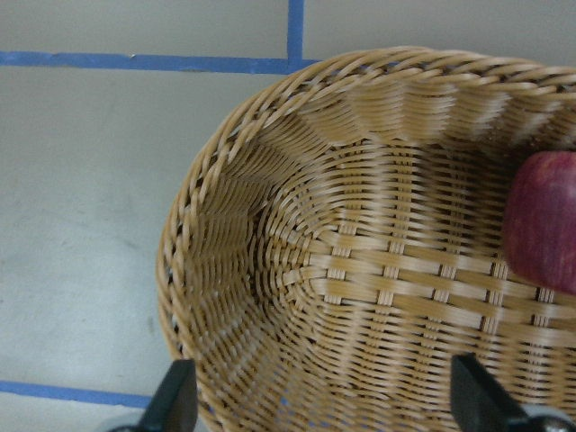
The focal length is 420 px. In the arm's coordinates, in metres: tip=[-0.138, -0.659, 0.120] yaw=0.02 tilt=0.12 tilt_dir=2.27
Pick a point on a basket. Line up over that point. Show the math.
Basket: pixel (333, 265)
Where the gripper would land: (322, 303)
Error right in the image: about 0.007 m
Error up in the image: about 0.024 m
Image right, in the arm's axes = (cos(yaw), sin(yaw)) = (cos(0.02), sin(0.02)) = (1.000, 0.020)
Image up, in the arm's axes = (-sin(yaw), cos(yaw)) = (-0.020, 1.000)
Move = error right * image right + error up * image up = 0.007 * (1.000, 0.020) + 0.024 * (-0.020, 1.000) = (0.007, 0.024) m
New position = tip + move = (-0.138, -0.659) + (0.007, 0.024) = (-0.131, -0.635) m
Length of the move = sqrt(0.007^2 + 0.024^2) = 0.025 m
Already lined up (within 0.02 m)? 0.025 >= 0.02, so no
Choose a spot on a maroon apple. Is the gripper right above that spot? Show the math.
Maroon apple: pixel (538, 233)
Where the gripper would land: (322, 303)
Error right in the image: about 0.103 m
Error up in the image: about 0.046 m
Image right, in the arm's axes = (cos(yaw), sin(yaw)) = (cos(0.02), sin(0.02)) = (1.000, 0.020)
Image up, in the arm's axes = (-sin(yaw), cos(yaw)) = (-0.020, 1.000)
Move = error right * image right + error up * image up = 0.103 * (1.000, 0.020) + 0.046 * (-0.020, 1.000) = (0.102, 0.048) m
New position = tip + move = (-0.138, -0.659) + (0.102, 0.048) = (-0.036, -0.611) m
Length of the move = sqrt(0.102^2 + 0.048^2) = 0.113 m
Lined up (within 0.02 m)? 0.113 >= 0.02, so no
